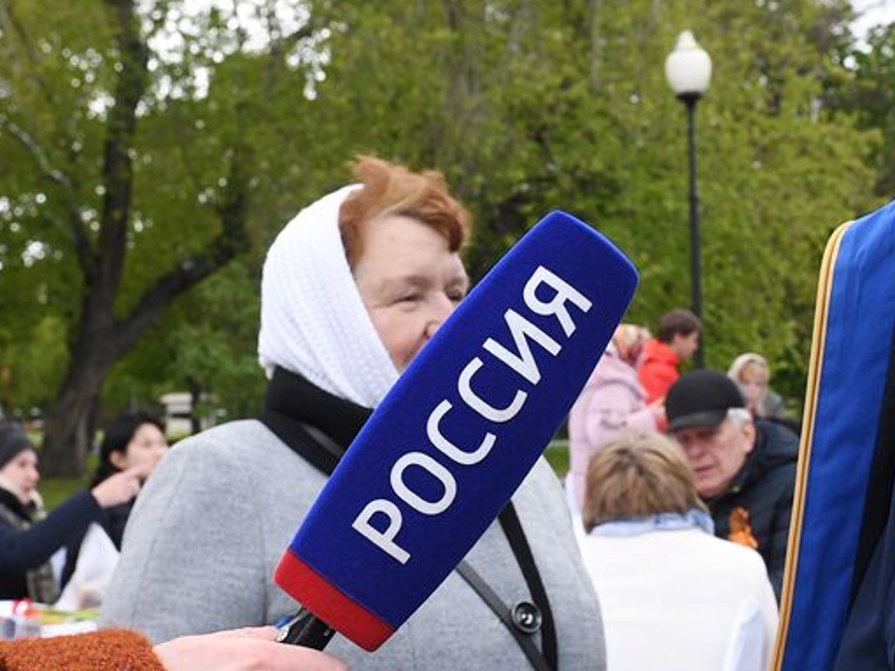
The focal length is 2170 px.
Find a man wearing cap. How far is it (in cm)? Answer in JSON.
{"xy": [734, 463], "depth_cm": 378.7}
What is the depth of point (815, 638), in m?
1.352
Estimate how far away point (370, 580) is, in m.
1.111
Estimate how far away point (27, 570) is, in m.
3.868
